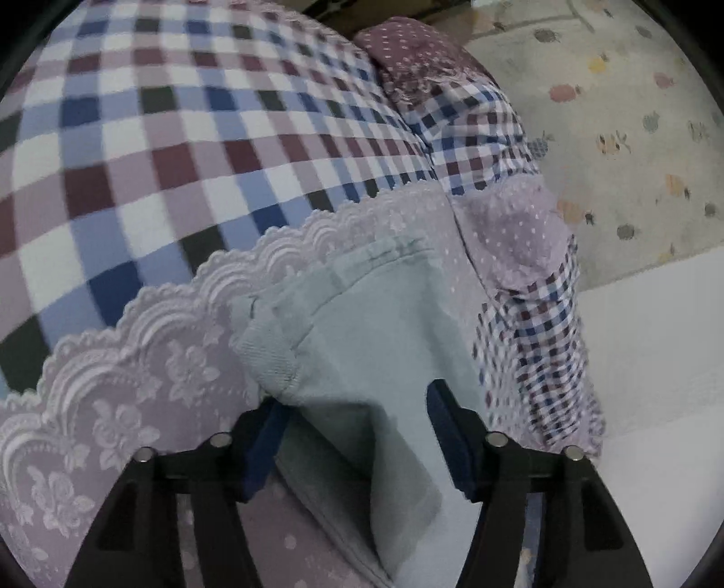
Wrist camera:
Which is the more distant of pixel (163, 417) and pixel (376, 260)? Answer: pixel (376, 260)
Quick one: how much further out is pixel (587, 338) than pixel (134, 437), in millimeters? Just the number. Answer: 856
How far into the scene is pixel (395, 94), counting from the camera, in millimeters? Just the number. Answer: 360
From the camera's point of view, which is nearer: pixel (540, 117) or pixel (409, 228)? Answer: pixel (409, 228)
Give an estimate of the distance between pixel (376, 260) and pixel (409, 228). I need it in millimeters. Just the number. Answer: 113
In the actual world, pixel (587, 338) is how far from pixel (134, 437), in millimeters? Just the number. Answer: 1394
